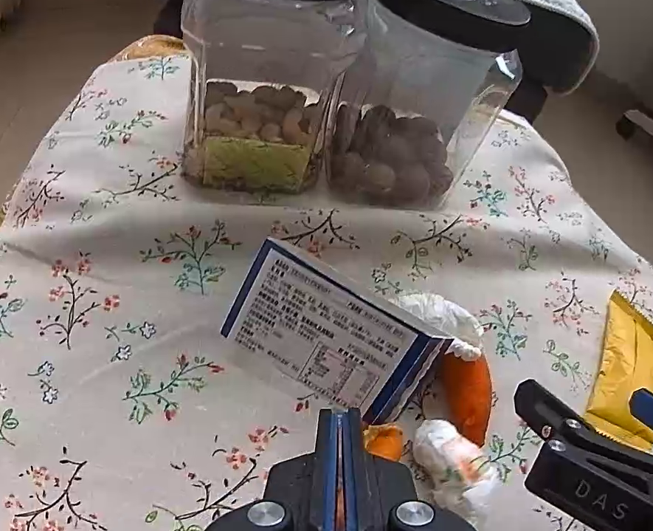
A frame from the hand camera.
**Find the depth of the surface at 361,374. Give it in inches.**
Depth: 8.3 inches.

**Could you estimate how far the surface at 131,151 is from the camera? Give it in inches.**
I'd estimate 11.7 inches.

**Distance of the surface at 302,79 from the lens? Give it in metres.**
Looks like 0.230 metres.

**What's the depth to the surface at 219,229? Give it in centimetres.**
Roughly 26.0 centimetres from the viewpoint.

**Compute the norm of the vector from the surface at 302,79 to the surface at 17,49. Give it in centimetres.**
It's about 97.8 centimetres.

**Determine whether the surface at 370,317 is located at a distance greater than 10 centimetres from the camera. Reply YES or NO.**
YES

